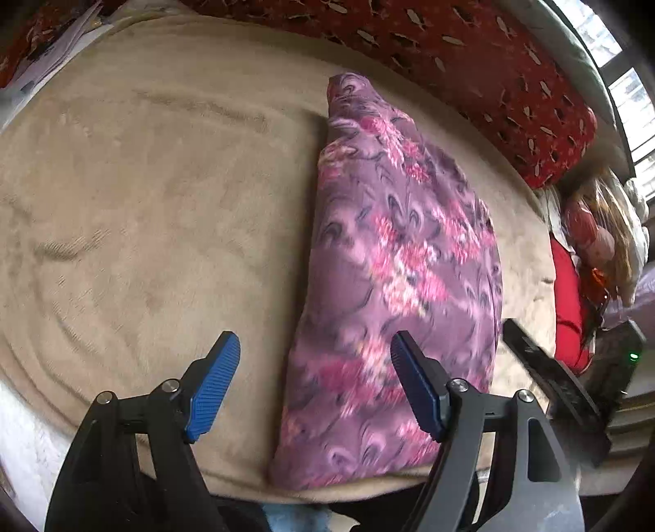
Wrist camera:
How far is it from the surface at (199, 348) over to the beige blanket located at (155, 213)?
about 9.8 cm
The beige blanket located at (155, 213) — depth?
about 14.8 cm
How far is the surface at (126, 272) to the surface at (324, 122)?
about 21.4 cm
which one closer to camera, the surface at (126, 272) or the surface at (504, 379)?
the surface at (126, 272)
whats closer to the camera the surface at (175, 131) or the surface at (535, 251)
the surface at (175, 131)
How far away from the viewer does the surface at (174, 138) sit?
about 16.2 cm
Say the depth of the surface at (199, 348).
about 13.4 cm
